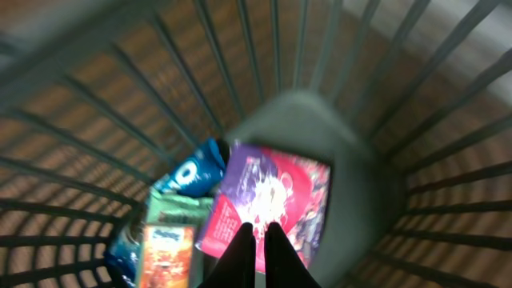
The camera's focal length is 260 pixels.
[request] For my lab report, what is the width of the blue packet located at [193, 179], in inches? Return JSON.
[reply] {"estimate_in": 1.9}
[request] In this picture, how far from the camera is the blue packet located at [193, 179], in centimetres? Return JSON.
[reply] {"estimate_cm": 32.5}
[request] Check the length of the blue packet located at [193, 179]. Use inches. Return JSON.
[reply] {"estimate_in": 3.7}
